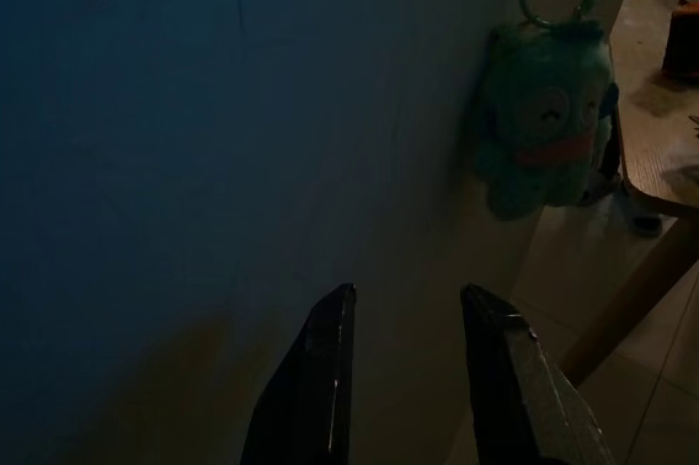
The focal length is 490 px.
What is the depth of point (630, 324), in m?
0.618
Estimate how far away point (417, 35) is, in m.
0.182
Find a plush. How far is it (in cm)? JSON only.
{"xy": [548, 92], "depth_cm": 23.2}
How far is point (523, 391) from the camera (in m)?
0.073
